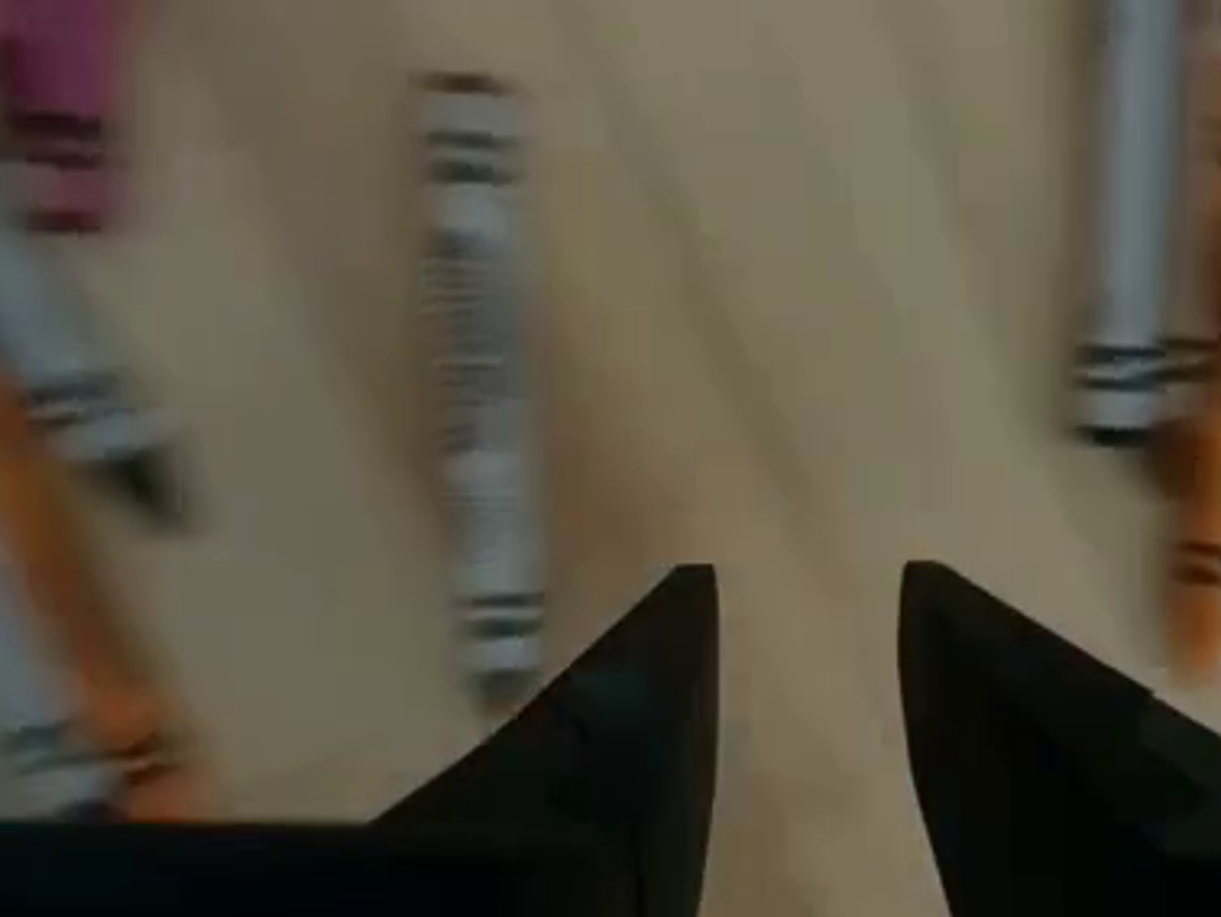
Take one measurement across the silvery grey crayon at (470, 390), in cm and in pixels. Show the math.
Actual size ≈ 1.1 cm
Edge pixels: (437, 392), (521, 387)
Size in pixels = √((521 - 437)² + (392 - 387)²) = 84 px
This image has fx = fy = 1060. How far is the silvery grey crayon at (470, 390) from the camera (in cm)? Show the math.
Depth = focal length × actual size / size in pixels = 1060 × 1.1 / 84 = 13.9 cm
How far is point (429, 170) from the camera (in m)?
0.138
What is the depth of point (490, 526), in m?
0.147
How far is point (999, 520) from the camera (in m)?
0.156
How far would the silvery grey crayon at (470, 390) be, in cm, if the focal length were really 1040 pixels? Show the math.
Depth = focal length × actual size / size in pixels = 1040 × 1.1 / 84 = 13.6 cm
